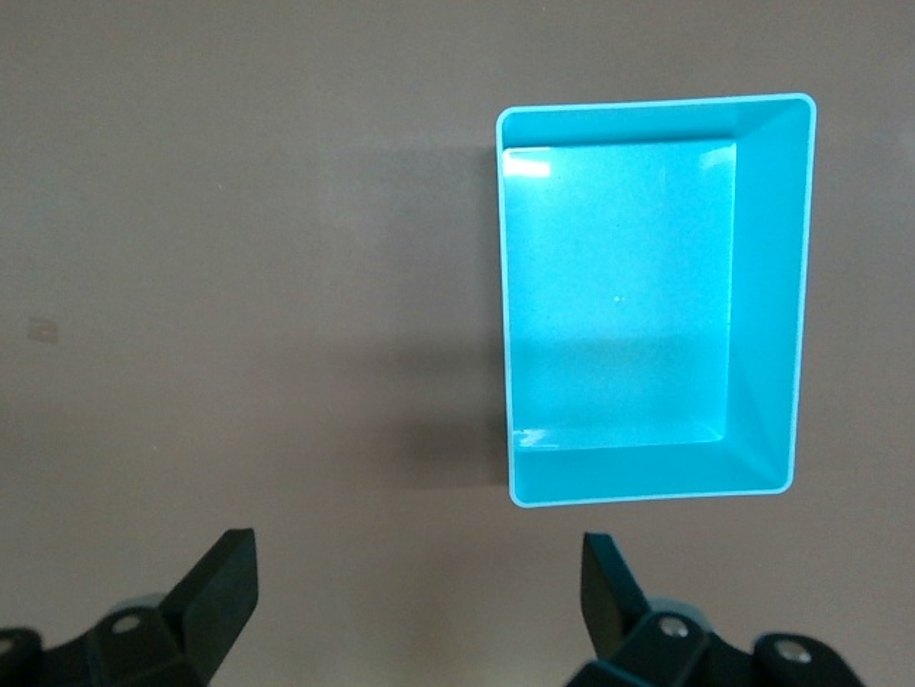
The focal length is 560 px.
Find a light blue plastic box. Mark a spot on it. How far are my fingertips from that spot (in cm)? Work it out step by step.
Where the fingertips would meet: at (424, 547), depth ≈ 16.4 cm
Light blue plastic box: at (655, 218), depth ≈ 52.6 cm
Ahead = object depth − fingertip depth = 52.6 − 16.4 = 36.2 cm
Right of the fingertips ≈ 19.6 cm
Down from the fingertips ≈ -18.1 cm
Distance = √(ahead² + right² + down²) = √(36.2² + 19.6² + (-18.1)²) = 45.0 cm
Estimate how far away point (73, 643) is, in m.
0.108
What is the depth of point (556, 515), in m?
0.576
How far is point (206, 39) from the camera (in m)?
0.495
